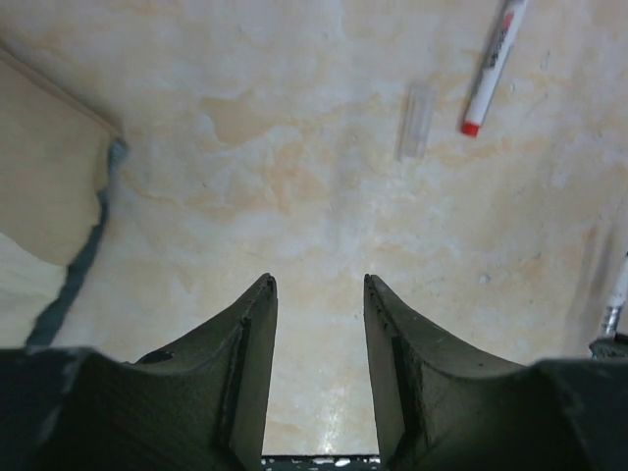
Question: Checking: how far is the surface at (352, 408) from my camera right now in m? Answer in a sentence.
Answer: Seen from the camera, the surface at (352, 408) lies at a depth of 0.293 metres.

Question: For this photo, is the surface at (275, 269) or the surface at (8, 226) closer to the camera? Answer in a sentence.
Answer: Of the two, the surface at (275, 269) and the surface at (8, 226), the one nearest the camera is the surface at (8, 226).

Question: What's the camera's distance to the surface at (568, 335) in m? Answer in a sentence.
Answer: The camera sees the surface at (568, 335) at a depth of 0.307 metres.

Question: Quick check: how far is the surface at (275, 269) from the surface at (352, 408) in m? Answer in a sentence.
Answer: The straight-line distance between the surface at (275, 269) and the surface at (352, 408) is 0.133 metres.

